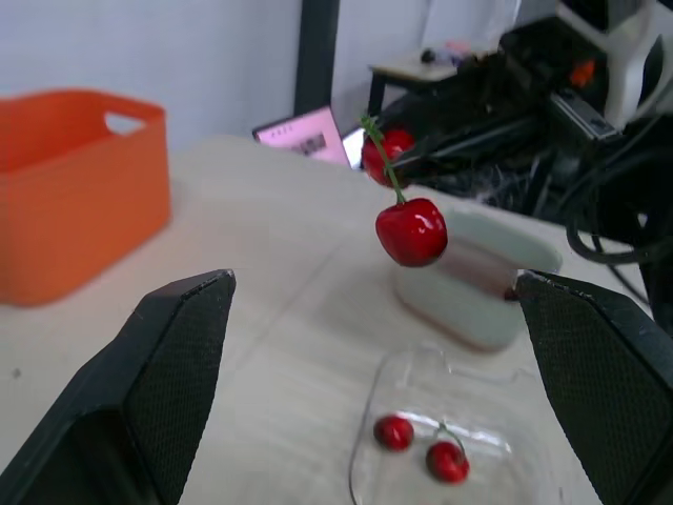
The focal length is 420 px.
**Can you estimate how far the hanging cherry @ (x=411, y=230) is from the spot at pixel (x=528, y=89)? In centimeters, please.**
About 8.4 cm apart.

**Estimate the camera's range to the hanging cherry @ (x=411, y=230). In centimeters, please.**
I'd say 15.2 cm.

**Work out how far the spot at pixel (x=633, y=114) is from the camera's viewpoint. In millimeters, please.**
174 mm from the camera.

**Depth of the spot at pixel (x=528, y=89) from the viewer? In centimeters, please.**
The spot at pixel (x=528, y=89) sits about 17.4 cm away.

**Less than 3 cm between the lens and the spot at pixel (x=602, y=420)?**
No

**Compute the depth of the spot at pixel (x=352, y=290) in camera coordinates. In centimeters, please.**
The depth is 48.0 cm.

